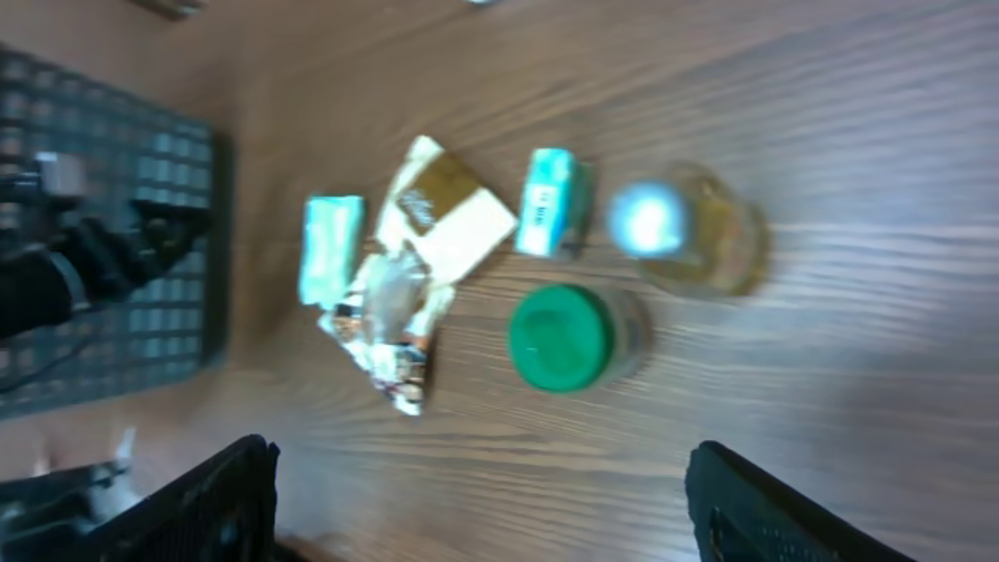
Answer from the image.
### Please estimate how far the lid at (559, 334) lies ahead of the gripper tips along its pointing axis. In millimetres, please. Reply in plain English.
In the gripper's forward direction, the gap from the tips to the lid at (559, 334) measures 189 mm.

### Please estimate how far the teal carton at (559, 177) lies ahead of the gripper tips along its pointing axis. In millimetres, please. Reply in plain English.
In the gripper's forward direction, the gap from the tips to the teal carton at (559, 177) measures 274 mm.

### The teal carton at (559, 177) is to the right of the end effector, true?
Yes

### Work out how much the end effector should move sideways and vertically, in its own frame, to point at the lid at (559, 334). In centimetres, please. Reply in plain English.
To center the lid at (559, 334) on the tool axis, the gripper moves 3.7 cm right and 8.5 cm down.

